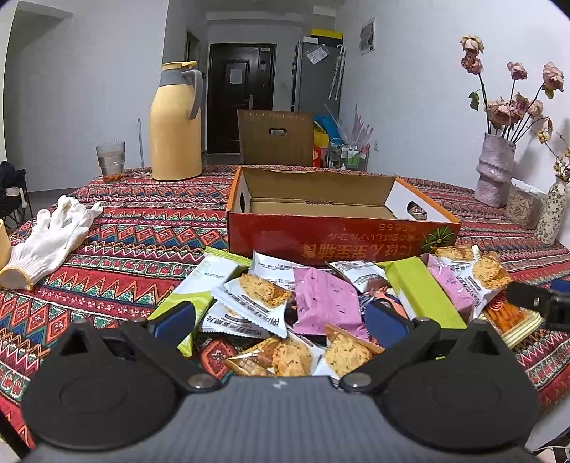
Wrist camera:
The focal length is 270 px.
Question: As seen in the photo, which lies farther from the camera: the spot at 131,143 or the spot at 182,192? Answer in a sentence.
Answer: Of the spot at 131,143 and the spot at 182,192, the one sitting further away is the spot at 131,143.

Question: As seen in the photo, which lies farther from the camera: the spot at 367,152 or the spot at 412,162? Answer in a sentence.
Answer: Of the spot at 367,152 and the spot at 412,162, the one sitting further away is the spot at 367,152.

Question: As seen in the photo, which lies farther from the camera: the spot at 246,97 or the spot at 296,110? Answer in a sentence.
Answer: Of the spot at 246,97 and the spot at 296,110, the one sitting further away is the spot at 246,97.

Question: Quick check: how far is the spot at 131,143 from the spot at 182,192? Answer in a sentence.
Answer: The 3D distance between the spot at 131,143 and the spot at 182,192 comes to 2.59 m.

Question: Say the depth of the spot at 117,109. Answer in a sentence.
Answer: Relative to the camera, the spot at 117,109 sits at a depth of 2.28 m.

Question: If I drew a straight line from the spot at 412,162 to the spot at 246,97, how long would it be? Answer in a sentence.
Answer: Measured point to point, the spot at 412,162 and the spot at 246,97 are 3.89 m apart.

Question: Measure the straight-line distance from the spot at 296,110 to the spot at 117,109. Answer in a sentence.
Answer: The direct distance between the spot at 296,110 and the spot at 117,109 works out to 2.10 m.

